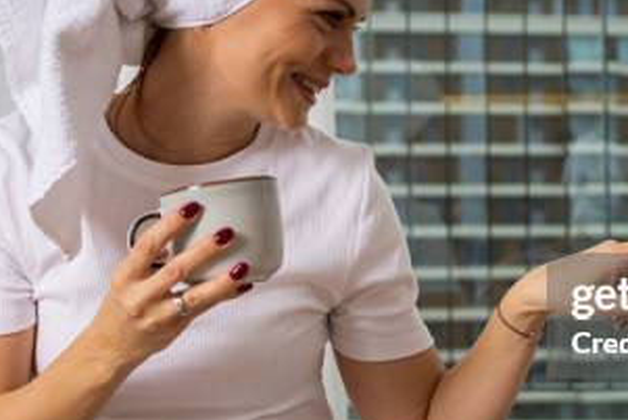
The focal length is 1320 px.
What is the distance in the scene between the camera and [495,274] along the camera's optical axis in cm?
289

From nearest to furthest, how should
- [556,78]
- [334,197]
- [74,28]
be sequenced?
[74,28]
[334,197]
[556,78]

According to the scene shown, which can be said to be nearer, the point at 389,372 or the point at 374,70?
the point at 389,372

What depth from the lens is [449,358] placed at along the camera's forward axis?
299 cm

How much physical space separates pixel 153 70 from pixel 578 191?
1.57 m

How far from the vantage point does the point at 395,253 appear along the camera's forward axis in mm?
1285

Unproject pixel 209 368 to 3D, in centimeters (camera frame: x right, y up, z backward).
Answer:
(-9, -14, -121)

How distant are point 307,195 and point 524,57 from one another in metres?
1.69

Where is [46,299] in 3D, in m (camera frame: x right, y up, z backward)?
(-0.24, -0.08, -1.21)

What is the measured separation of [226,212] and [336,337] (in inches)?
13.4

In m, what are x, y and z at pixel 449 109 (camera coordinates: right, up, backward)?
(0.30, 0.22, -2.88)

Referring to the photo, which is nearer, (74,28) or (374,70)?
(74,28)

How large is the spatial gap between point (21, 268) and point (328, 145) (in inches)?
12.1

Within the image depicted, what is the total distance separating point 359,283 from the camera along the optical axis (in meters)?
1.26

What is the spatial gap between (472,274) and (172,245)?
1928 mm

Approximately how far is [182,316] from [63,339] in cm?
23

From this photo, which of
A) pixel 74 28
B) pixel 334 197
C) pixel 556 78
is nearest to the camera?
pixel 74 28

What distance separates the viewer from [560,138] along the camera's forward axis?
107 inches

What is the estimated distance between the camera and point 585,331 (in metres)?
1.23

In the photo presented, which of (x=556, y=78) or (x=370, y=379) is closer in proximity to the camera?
(x=370, y=379)

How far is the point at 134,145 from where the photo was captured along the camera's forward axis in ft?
4.06

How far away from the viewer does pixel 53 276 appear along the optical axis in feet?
3.94

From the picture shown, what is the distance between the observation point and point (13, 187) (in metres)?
1.21
